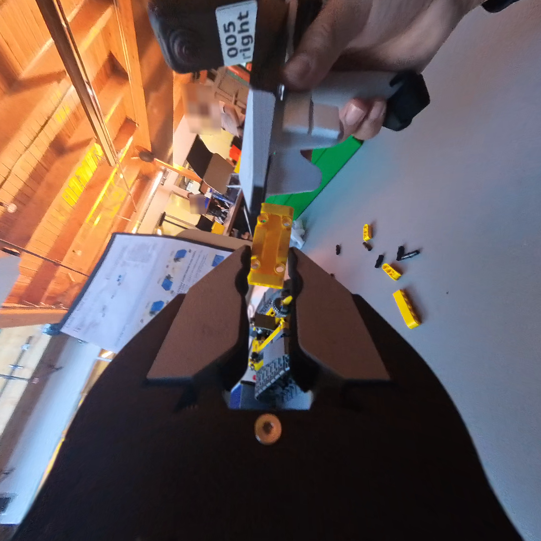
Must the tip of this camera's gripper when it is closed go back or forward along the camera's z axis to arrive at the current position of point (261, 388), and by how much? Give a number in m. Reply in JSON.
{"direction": "forward", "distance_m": 0.163}

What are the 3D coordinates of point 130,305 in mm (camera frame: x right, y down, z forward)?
(-325, 80, 525)

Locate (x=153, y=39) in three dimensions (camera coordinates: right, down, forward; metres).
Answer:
(-2.012, -3.974, 3.901)

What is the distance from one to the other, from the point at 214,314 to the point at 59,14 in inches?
167.25

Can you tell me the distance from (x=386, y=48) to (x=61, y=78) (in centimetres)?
470.2

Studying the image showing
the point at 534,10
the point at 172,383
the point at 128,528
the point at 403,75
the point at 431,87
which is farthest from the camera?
the point at 431,87

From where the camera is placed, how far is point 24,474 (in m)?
4.448

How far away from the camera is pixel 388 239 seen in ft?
0.876

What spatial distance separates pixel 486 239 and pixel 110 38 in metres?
5.933

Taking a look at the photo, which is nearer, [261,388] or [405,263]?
[405,263]

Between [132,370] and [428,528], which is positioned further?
[132,370]

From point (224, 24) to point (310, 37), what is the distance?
0.086m

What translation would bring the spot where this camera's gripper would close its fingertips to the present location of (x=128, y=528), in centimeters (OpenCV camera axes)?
(-2.3, 5.8, -11.5)

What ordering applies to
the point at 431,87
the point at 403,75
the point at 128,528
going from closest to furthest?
1. the point at 128,528
2. the point at 403,75
3. the point at 431,87

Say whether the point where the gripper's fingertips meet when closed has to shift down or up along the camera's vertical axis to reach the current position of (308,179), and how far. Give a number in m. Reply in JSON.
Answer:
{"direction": "up", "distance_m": 0.061}

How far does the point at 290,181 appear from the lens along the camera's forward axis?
187 mm

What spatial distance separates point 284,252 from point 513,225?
166mm

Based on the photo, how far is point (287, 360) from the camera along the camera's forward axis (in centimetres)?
27.9

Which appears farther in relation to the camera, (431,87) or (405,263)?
(431,87)

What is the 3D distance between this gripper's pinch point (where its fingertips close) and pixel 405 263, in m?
0.161

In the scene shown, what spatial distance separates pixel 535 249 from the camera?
0.147 m

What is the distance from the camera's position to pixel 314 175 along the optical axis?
0.620 ft

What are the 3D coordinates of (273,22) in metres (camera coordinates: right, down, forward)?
(0.001, -0.136, 0.124)

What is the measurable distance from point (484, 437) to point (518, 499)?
2.6 centimetres

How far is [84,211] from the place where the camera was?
4.830m

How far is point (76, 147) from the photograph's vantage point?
3.945 metres

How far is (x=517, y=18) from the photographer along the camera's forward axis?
21.9 cm
